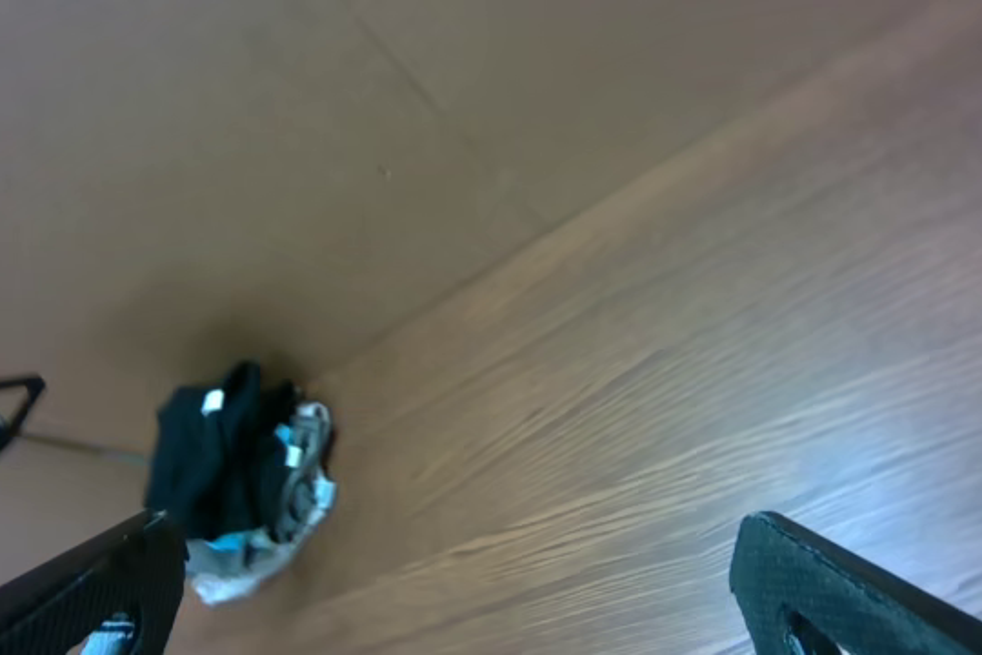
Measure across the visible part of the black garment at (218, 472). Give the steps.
True size ≈ 23.6 cm
Endpoints: (208, 538), (235, 368)
Apparent size = √((235 - 208)² + (538 - 368)²) = 172 px
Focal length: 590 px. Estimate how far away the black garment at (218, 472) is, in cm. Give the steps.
Depth = focal length · true size / apparent size = 590 · 23.6 / 172 = 81.0 cm
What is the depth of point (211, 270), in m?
0.777
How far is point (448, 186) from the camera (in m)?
0.746
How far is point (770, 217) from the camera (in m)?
0.641
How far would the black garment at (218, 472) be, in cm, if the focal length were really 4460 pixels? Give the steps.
Depth = focal length · true size / apparent size = 4460 · 23.6 / 172 = 612.0 cm
